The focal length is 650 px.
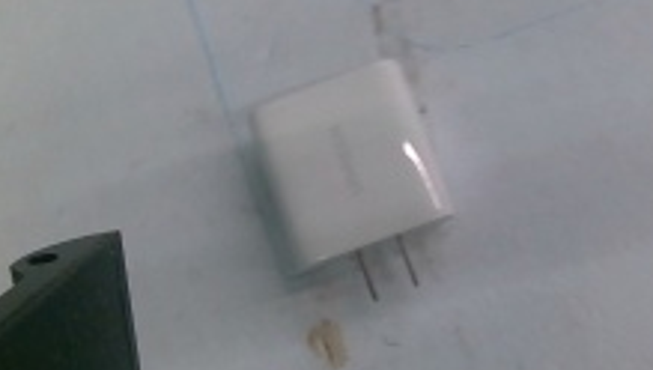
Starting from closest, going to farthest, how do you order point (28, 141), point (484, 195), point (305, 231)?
point (305, 231), point (484, 195), point (28, 141)

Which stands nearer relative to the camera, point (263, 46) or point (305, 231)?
point (305, 231)

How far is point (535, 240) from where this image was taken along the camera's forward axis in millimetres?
198

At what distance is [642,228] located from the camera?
0.636 ft

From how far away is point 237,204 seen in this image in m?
0.214

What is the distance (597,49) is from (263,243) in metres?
0.123

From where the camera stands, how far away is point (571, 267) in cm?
19.5

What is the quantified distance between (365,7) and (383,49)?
0.015m

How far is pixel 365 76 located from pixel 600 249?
3.54 inches

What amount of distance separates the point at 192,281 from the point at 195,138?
47 mm

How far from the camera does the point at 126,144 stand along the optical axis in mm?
223

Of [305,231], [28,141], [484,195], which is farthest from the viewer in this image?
[28,141]

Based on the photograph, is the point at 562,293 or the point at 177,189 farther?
the point at 177,189

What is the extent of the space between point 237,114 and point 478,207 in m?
0.084

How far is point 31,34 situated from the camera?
0.234m

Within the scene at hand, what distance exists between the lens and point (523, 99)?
0.673ft

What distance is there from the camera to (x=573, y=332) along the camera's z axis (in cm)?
19.2

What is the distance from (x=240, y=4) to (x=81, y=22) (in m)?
0.055

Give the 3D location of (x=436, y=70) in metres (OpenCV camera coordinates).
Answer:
(0.036, -0.037, 0.211)

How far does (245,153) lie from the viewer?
0.216 meters

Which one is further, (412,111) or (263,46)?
(263,46)

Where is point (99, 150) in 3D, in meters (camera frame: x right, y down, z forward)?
(-0.075, -0.011, 0.224)

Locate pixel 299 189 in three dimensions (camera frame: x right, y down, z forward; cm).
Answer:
(-0.7, 0.2, 18.4)
